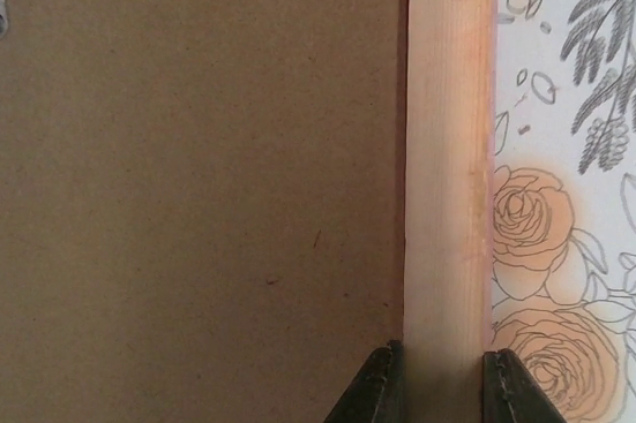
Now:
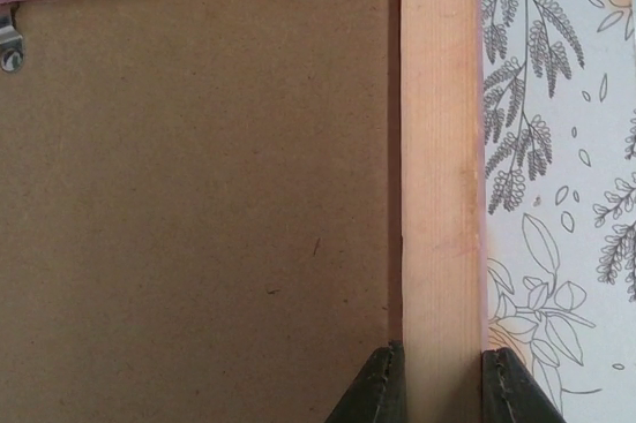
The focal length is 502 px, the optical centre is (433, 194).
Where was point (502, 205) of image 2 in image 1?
[597, 163]
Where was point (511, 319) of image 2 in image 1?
[602, 304]
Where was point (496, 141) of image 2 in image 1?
[593, 80]
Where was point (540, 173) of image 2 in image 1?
out of view
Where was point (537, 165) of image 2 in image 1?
out of view
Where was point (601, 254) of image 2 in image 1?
out of view
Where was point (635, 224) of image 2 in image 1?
out of view
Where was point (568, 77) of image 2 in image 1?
out of view
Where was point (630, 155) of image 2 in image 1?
out of view
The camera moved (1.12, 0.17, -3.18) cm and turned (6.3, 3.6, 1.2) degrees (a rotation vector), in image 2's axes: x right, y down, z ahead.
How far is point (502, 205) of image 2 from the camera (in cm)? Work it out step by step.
Match in image 1: (597, 163)
Lens distortion: small
With the camera's turn undone = (597, 163) rotated by (-6.3, -3.6, -1.2) degrees = (562, 215)
Disparity in x = 562 − 502 = 60 px
Pixels from centre = 562 − 433 = 129 px
Depth = (focal length × move right − pixels from centre × move ahead) / disparity = (502 × 1.12 − 129 × (-3.18)) / 60 = (562.24 − (-410.22)) / 60 = 972.46 / 60 = 16.2 cm
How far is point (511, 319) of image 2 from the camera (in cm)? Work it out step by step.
Match in image 1: (602, 304)
Lens distortion: small
With the camera's turn undone = (602, 304) rotated by (-6.3, -3.6, -1.2) degrees = (575, 357)
Disparity in x = 575 − 511 = 64 px
Pixels from centre = 575 − 433 = 142 px
Depth = (focal length × move right − pixels from centre × move ahead) / disparity = (502 × 1.12 − 142 × (-3.18)) / 64 = (562.24 − (-451.56)) / 64 = 1013.8 / 64 = 15.8 cm
